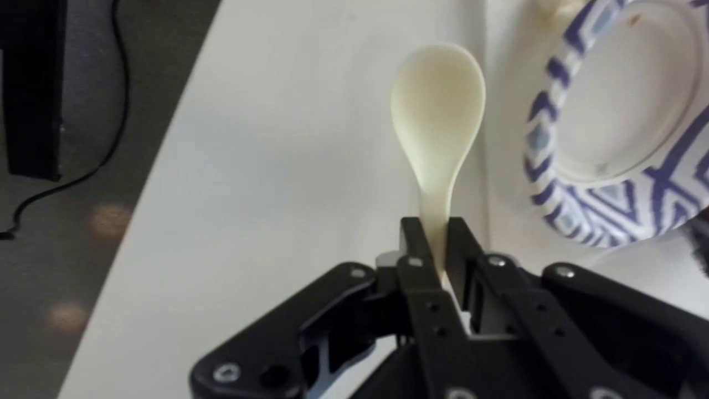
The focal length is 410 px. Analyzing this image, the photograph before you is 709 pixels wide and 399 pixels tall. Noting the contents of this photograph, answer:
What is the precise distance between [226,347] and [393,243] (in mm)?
150

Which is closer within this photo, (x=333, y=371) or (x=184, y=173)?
(x=333, y=371)

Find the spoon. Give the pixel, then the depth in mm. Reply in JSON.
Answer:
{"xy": [438, 110], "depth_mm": 159}

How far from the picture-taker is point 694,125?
0.22 meters

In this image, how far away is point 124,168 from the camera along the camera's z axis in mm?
943

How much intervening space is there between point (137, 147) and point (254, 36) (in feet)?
2.94

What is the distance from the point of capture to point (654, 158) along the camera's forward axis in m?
0.23

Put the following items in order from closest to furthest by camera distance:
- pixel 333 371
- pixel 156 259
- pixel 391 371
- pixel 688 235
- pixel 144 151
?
1. pixel 391 371
2. pixel 333 371
3. pixel 156 259
4. pixel 688 235
5. pixel 144 151

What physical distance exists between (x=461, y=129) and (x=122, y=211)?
1.03 metres

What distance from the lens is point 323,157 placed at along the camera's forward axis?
0.20m

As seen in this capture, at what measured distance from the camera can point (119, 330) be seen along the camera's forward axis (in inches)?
8.20

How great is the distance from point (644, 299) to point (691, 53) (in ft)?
0.57

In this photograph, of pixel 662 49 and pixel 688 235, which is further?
pixel 688 235

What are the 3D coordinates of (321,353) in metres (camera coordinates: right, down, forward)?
(-0.009, 0.039, 0.103)

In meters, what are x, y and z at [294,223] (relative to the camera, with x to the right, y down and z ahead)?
(-0.032, 0.012, 0.208)

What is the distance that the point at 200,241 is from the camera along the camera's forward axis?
0.20 metres

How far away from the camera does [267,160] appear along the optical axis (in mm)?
190

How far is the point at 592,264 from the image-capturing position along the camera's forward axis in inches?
11.04
